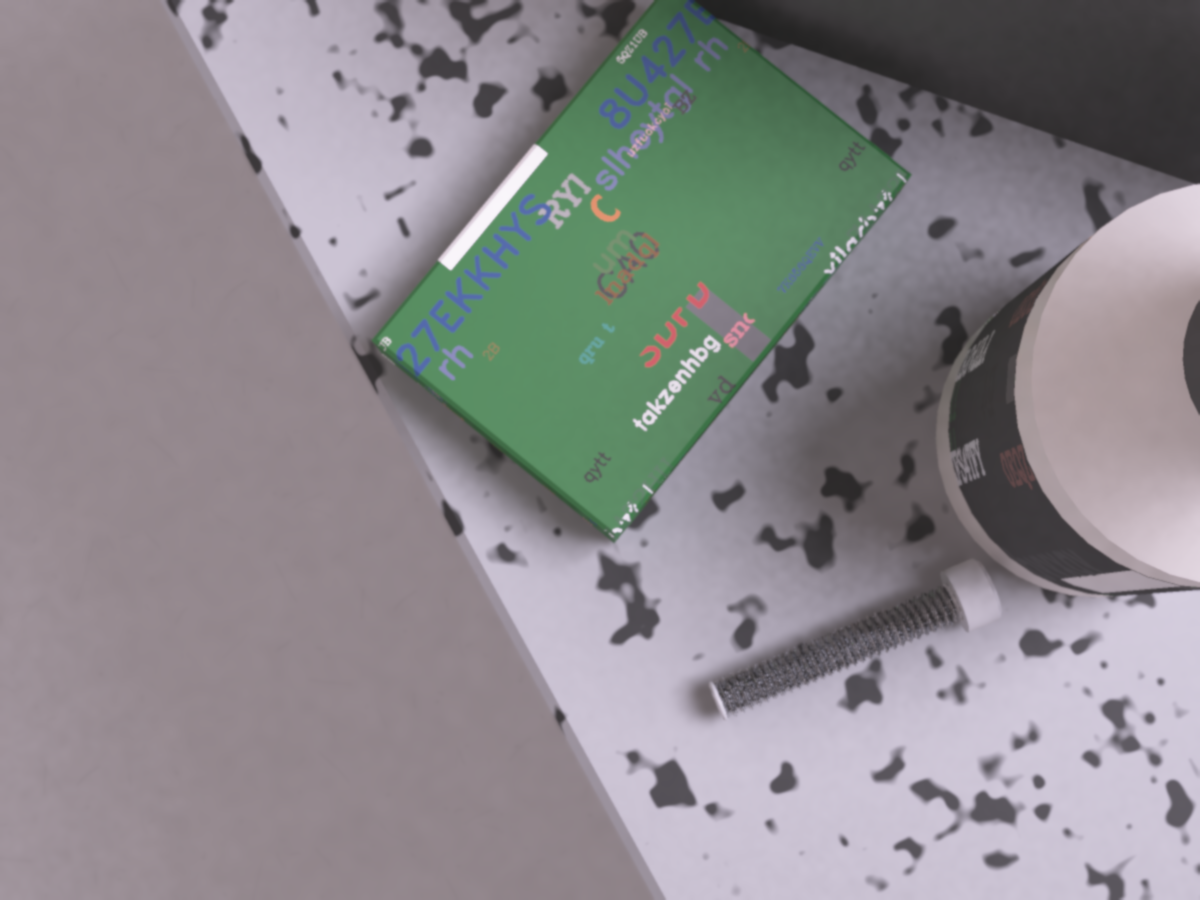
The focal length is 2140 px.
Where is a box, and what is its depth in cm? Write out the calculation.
Pixel: (641, 262)
Opposite edges: (491, 443), (789, 77)
Size in pixels = √((789 - 491)² + (443 - 77)²) = 472 px
Real size ≈ 8.6 cm
Distance = focal length × real size / size in pixels = 2140 × 8.6 / 472 = 39.0 cm
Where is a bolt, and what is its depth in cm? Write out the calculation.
Pixel: (868, 638)
Opposite edges: (716, 702), (993, 585)
Size in pixels = √((993 - 716)² + (702 - 585)²) = 301 px
Real size ≈ 5.5 cm
Distance = focal length × real size / size in pixels = 2140 × 5.5 / 301 = 39.1 cm
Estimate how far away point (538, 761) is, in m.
1.139
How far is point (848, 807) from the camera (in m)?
0.401
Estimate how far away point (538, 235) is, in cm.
38.8
